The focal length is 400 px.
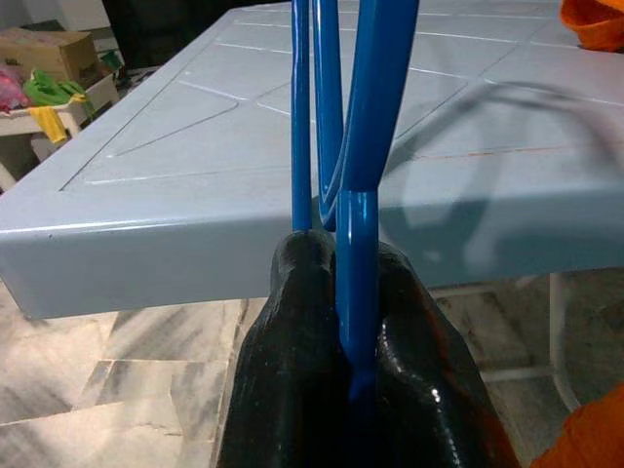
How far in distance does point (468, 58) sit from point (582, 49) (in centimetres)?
8.6

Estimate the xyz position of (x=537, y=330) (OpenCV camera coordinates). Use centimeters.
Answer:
(53.7, 23.4, 95.0)

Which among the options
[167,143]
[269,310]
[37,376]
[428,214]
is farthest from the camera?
[37,376]

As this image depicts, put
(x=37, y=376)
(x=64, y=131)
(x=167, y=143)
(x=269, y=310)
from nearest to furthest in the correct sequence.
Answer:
(x=269, y=310), (x=167, y=143), (x=37, y=376), (x=64, y=131)

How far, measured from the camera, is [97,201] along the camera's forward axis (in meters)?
0.176

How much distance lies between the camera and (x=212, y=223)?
0.519 feet

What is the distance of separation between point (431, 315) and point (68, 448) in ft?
3.489

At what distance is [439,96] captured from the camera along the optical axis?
246mm

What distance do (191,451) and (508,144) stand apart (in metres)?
0.879

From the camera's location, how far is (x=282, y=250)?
0.088 metres

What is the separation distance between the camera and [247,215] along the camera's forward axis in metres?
0.156

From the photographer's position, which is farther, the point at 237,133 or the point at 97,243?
the point at 237,133

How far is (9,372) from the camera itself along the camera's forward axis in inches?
39.72

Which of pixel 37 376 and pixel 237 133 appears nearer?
pixel 237 133

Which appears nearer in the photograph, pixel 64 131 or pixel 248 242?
pixel 248 242

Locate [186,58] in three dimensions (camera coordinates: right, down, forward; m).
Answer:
(-0.134, -0.181, 0.407)

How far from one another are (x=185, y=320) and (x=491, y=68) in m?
1.000

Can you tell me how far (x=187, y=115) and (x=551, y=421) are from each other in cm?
90.6

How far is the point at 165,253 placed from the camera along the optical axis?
0.165m

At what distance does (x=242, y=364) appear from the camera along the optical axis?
61mm

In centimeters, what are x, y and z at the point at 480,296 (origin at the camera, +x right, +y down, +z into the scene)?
(43.8, 16.9, 104.8)

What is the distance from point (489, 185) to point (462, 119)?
69 millimetres

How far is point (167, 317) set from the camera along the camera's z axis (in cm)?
109.9
